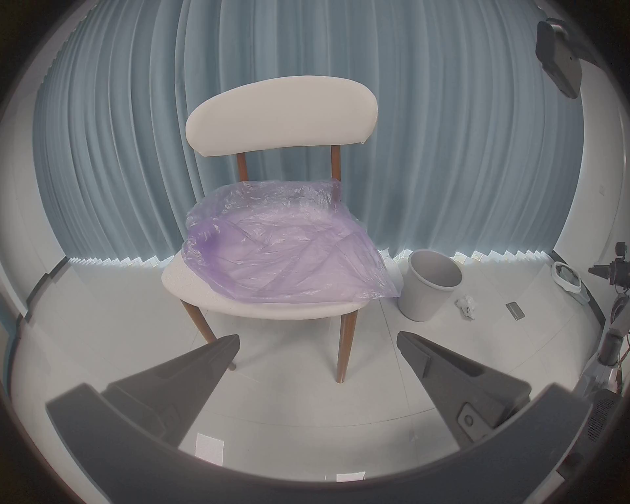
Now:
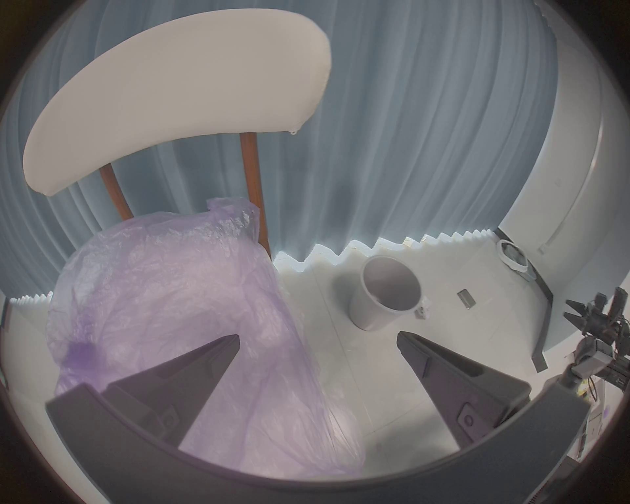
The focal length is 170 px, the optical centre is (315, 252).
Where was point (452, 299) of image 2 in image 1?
[500, 308]
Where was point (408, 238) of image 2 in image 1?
[458, 253]
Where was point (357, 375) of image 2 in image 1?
[399, 356]
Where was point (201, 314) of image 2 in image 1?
[306, 223]
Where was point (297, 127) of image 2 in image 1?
[364, 140]
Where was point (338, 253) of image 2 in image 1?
[391, 256]
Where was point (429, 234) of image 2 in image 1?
[479, 250]
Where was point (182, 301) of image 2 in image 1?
[295, 216]
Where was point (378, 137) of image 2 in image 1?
[420, 155]
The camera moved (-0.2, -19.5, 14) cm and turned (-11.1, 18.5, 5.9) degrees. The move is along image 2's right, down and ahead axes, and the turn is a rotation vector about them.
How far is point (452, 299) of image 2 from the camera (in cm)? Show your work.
Match in image 1: (500, 308)
Lens distortion: too large to triangulate
Depth ≈ 76.2 cm
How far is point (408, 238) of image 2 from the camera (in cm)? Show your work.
Match in image 1: (458, 253)
Lens distortion: too large to triangulate
Depth ≈ 104.1 cm
